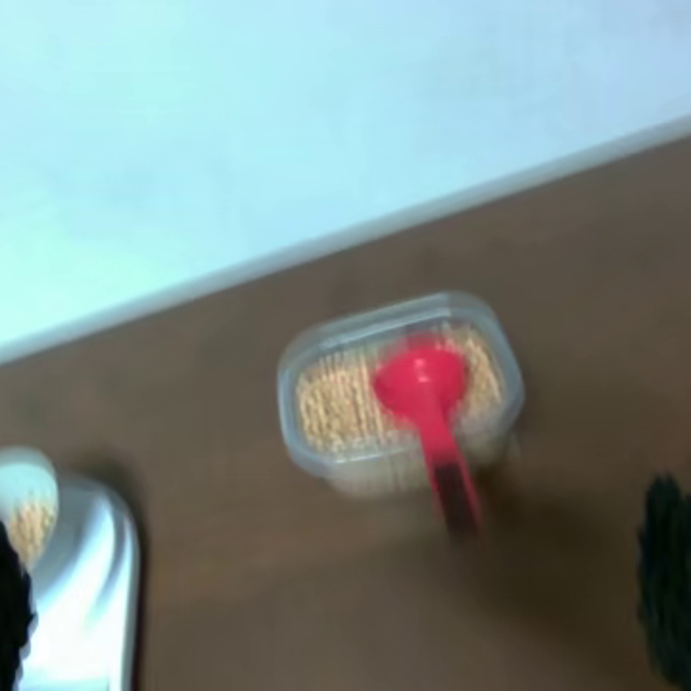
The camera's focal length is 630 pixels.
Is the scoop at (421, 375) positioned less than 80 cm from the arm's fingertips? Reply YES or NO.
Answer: YES
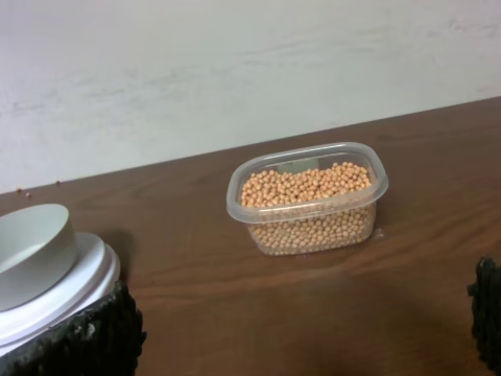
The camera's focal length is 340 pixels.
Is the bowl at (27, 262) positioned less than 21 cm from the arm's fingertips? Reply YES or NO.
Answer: NO
